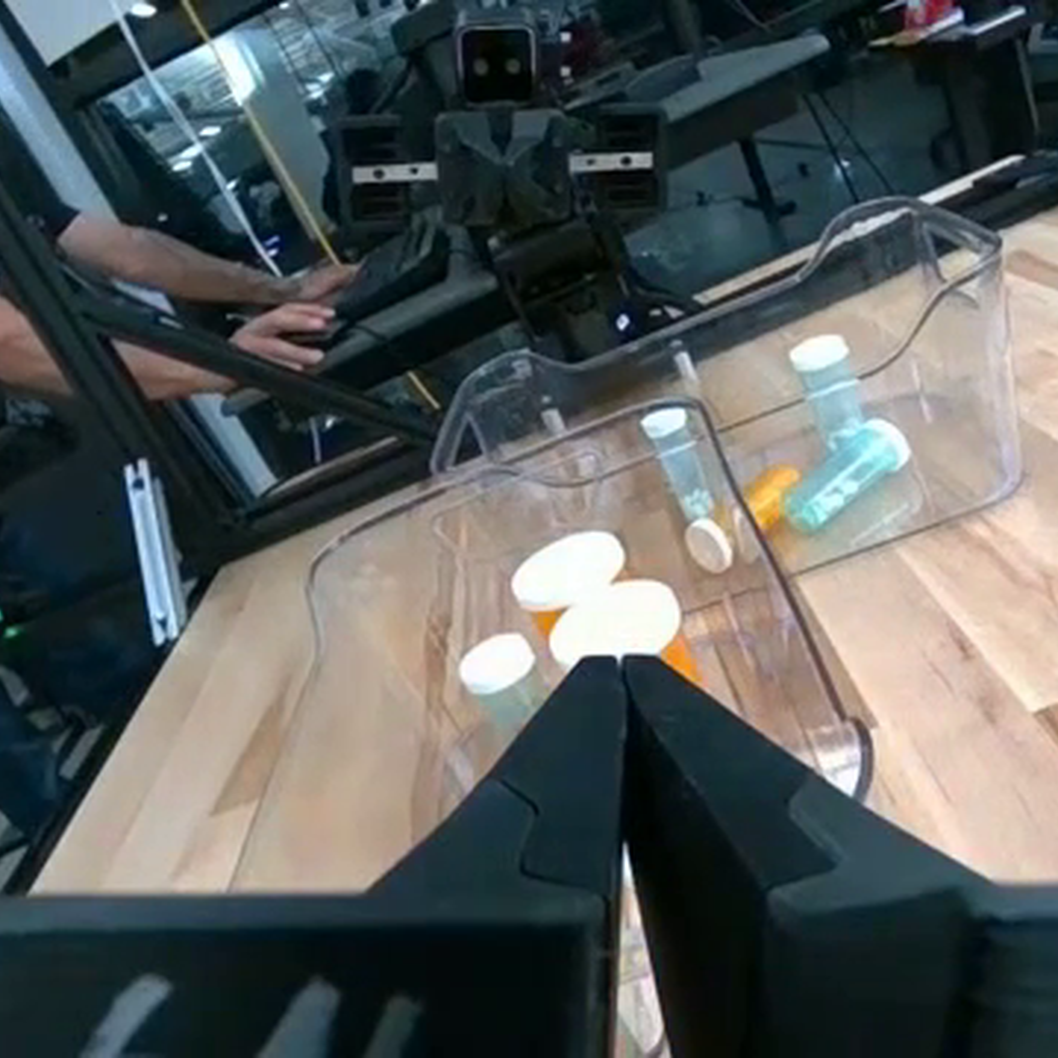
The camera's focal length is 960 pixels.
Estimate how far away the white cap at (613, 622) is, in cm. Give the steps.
True size: about 4.4 cm
Opposite edges: (554, 632), (679, 612)
Size in the image = sqrt((679 - 554)^2 + (632 - 612)^2) = 127 px
Distance from the camera = focal length * true size / size in the image = 960 * 4.4 / 127 = 33.3 cm
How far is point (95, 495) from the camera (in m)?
0.878
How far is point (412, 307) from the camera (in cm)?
113.3
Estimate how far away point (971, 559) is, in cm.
38.5
